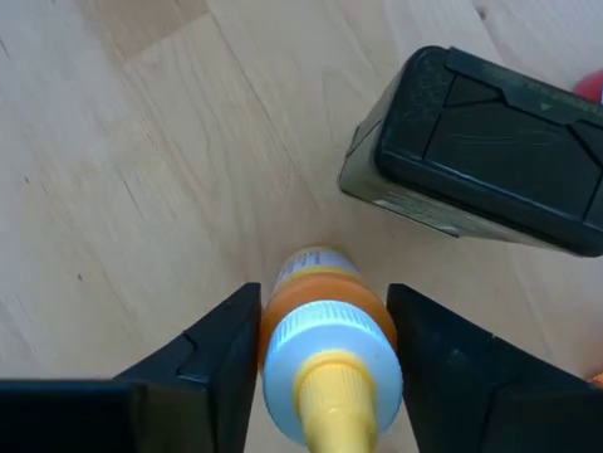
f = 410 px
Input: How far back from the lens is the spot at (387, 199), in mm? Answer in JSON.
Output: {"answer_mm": 128}
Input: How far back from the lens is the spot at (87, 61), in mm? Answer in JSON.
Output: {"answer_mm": 168}
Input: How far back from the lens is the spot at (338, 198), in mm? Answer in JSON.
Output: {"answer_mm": 171}
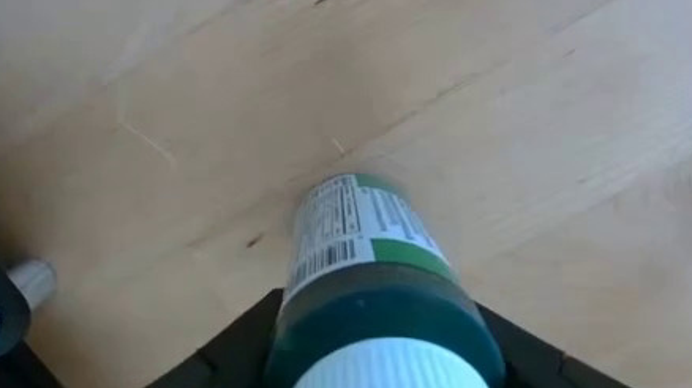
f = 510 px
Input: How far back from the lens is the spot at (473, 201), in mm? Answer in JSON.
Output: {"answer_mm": 144}
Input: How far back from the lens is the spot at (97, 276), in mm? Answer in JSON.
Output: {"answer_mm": 143}
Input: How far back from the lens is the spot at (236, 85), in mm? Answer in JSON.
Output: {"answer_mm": 132}
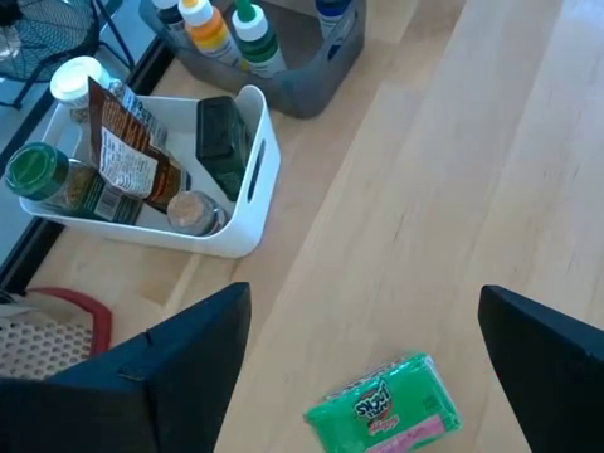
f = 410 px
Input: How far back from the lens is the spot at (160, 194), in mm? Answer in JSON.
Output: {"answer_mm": 373}
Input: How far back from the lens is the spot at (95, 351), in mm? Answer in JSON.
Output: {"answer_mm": 369}
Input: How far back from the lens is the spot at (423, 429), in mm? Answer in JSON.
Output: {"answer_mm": 271}
